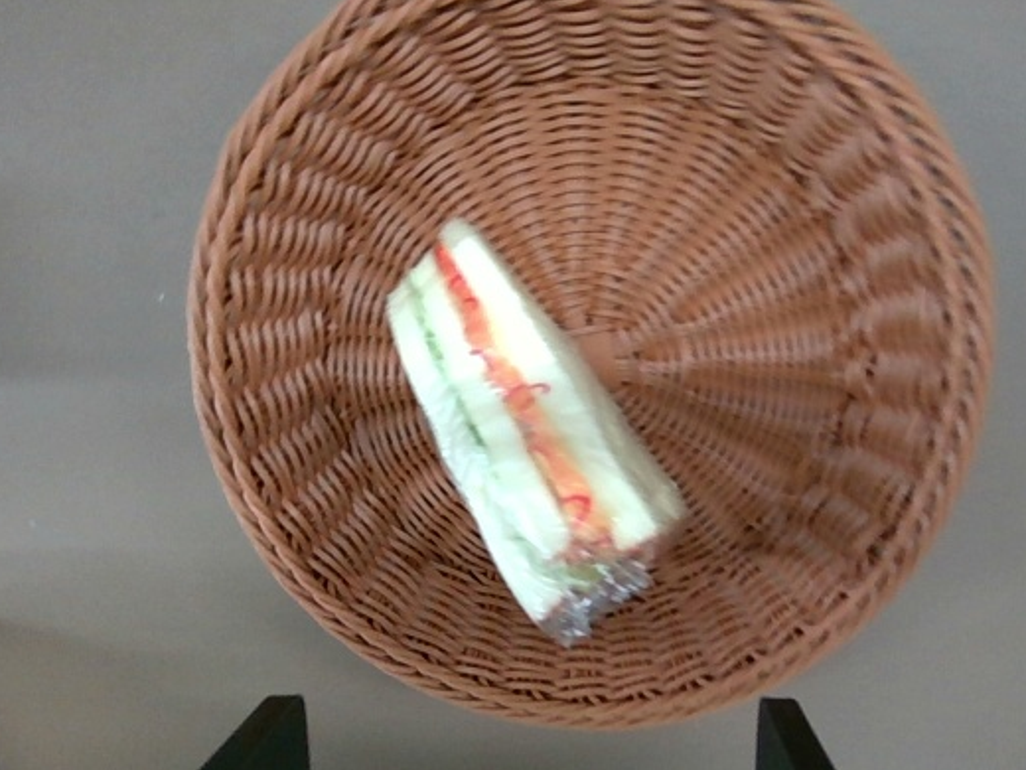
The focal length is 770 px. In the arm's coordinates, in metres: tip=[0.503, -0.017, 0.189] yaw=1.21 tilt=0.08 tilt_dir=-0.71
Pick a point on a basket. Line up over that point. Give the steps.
Basket: at (719, 186)
Spot straight below the gripper: (557, 596)
Gap right in the image ~ 0.058 m
Gap up in the image ~ 0.123 m
Image right, in the arm's axes = (cos(yaw), sin(yaw)) = (cos(1.21), sin(1.21)) = (0.353, 0.936)
Image up, in the arm's axes = (-sin(yaw), cos(yaw)) = (-0.936, 0.353)
Move = gap right * image right + gap up * image up = 0.058 * (0.353, 0.936) + 0.123 * (-0.936, 0.353) = (-0.095, 0.098) m
New position = tip + move = (0.503, -0.017) + (-0.095, 0.098) = (0.408, 0.081) m
Length of the move = sqrt((-0.095)**2 + 0.098**2) = 0.136 m
Lined up before moving (within 0.02 m)? 0.136 >= 0.02, so no
